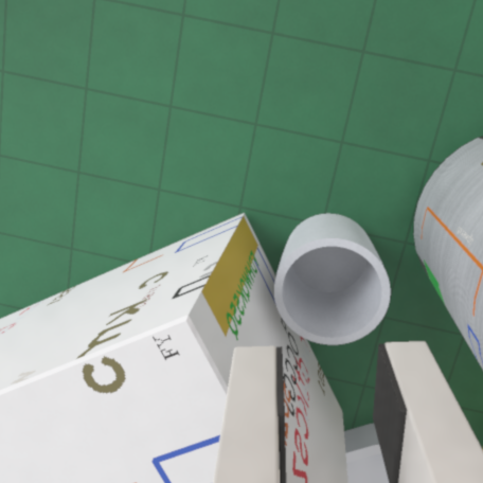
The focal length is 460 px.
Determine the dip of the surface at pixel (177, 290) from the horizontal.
90°.
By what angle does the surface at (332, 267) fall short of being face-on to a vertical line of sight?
0°.
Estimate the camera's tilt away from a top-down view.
21°.
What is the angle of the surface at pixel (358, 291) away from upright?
3°.
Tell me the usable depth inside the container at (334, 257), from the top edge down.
3 cm.
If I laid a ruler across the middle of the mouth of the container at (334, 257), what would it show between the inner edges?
3 cm.
